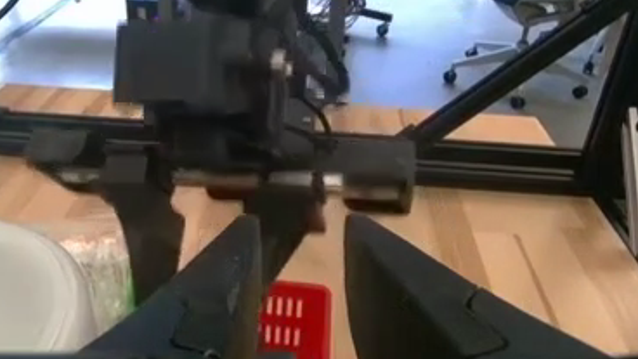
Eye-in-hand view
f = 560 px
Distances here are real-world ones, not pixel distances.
Can you estimate how far point <566, 172> is from point <489, 52>?

About 269.7 cm

Can you estimate how far point <465, 37> is from point <337, 143>?

About 350.5 cm

Can you estimate how far point <179, 73> is from point <61, 198>?

About 42.0 cm

Would point <566, 172> be more than 100 cm from the camera in this shot? Return a boolean.

False

Point <489, 52> and point <337, 143>: which of them is farther from the lens?

Point <489, 52>

Say whether point <61, 198> is located less than 20 cm from the camera that shot this. Return a boolean.

False

